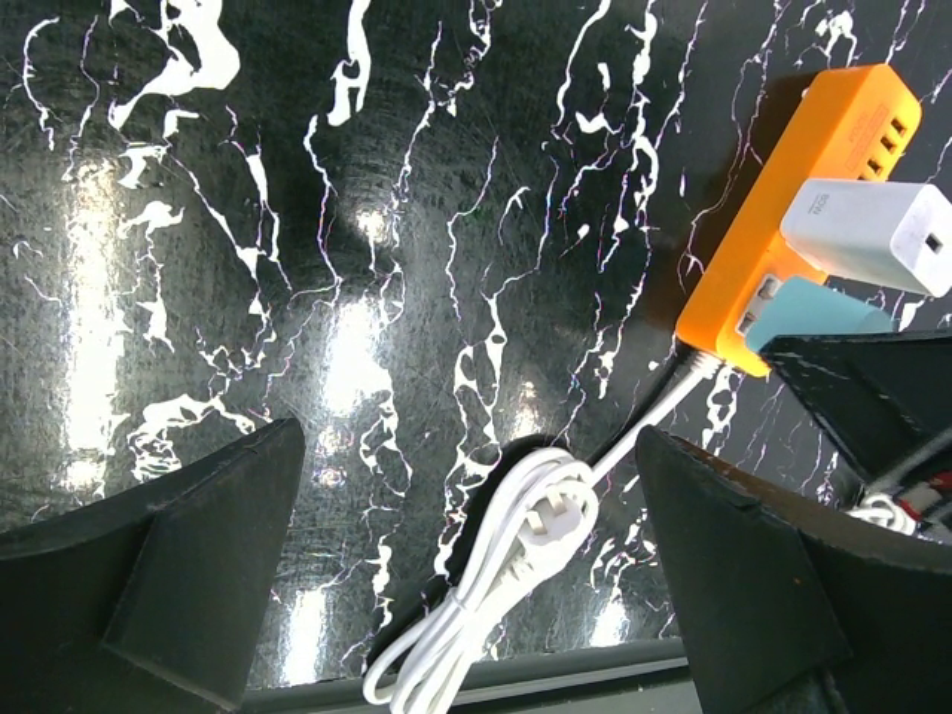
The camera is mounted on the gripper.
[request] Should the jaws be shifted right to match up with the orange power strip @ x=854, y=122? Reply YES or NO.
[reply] YES
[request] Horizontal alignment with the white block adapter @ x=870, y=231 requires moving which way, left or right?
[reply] right
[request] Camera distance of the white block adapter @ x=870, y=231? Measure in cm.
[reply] around 24.1cm
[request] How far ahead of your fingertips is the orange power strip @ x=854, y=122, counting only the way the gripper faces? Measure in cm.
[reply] around 18.4cm
